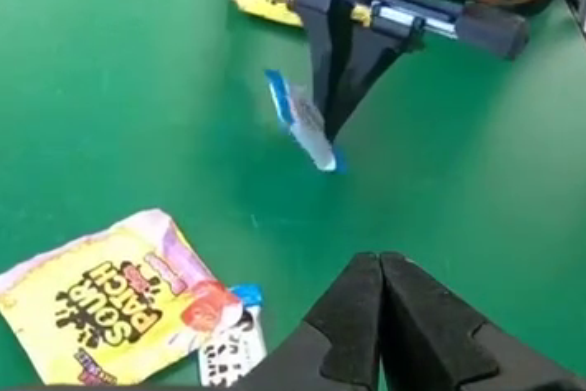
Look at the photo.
**Question:** Looking at the yellow packet @ (106, 297), how wide is it in cm? Return JSON.
**Answer:** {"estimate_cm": 7.7}

**Question:** Guess how far the yellow packet @ (106, 297) is from the lens. (Unit: cm) Return JSON.
**Answer:** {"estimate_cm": 22.3}

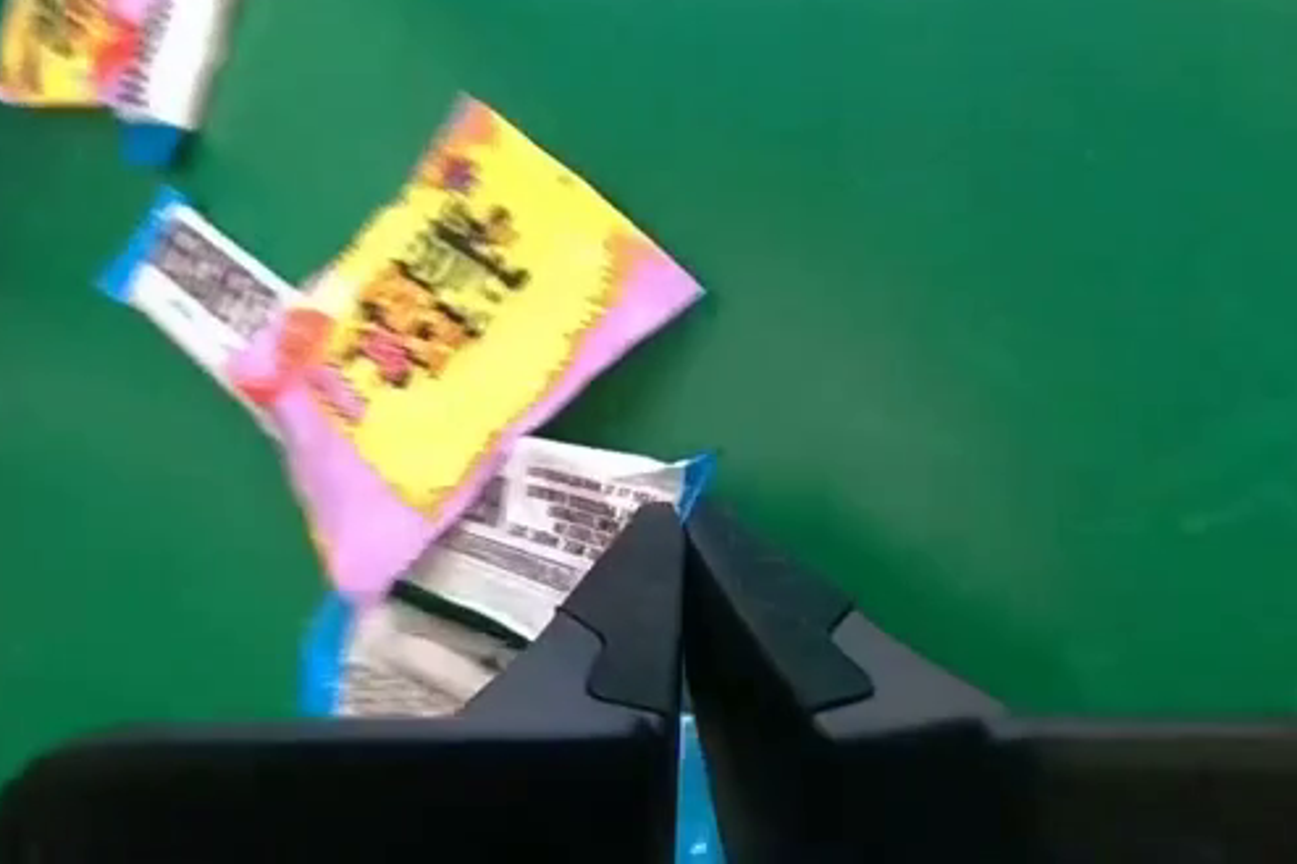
**Question:** Looking at the yellow-and-pink packet @ (463, 313), how wide is it in cm? Return JSON.
**Answer:** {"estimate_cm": 8.3}

**Question:** Guess how far the yellow-and-pink packet @ (463, 313) is from the lens. (Unit: cm) Return JSON.
**Answer:** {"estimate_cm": 16.1}

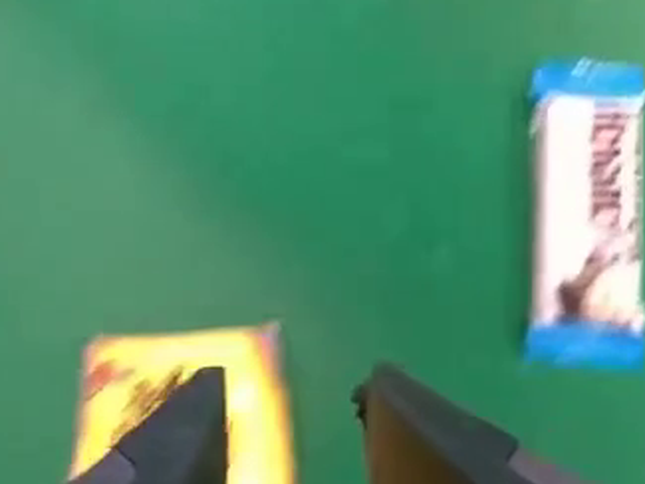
**Question:** Guess how far the white-blue bar @ (588, 207) is from the lens. (Unit: cm) Return JSON.
**Answer:** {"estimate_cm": 19.5}

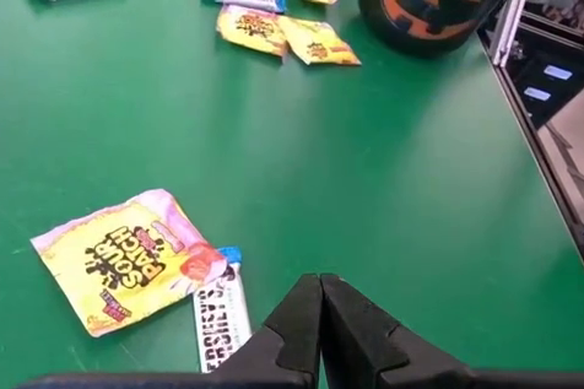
**Question:** Guess how far the yellow packet @ (130, 257) is from the lens. (Unit: cm) Return JSON.
**Answer:** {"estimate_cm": 21.6}

